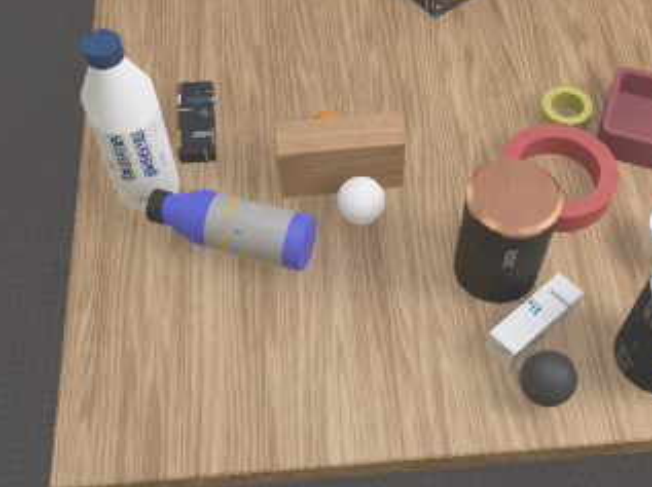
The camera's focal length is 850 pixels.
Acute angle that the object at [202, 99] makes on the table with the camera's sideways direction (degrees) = 85
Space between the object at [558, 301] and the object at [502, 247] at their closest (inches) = 0.4
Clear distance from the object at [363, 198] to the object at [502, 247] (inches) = 2.9
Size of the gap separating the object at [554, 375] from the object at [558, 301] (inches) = 0.3
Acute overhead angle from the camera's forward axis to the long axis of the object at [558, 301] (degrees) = 51
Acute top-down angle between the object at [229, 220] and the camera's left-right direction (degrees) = 18
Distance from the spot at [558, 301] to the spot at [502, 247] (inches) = 3.2
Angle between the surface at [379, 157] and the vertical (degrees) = 0
